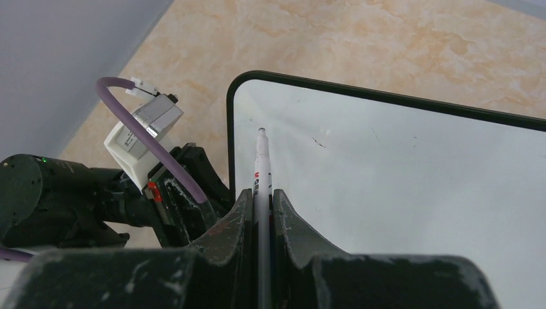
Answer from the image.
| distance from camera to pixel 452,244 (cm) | 19.1 |
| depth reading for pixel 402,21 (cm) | 41.4 |
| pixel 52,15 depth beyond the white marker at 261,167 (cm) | 26.8 |
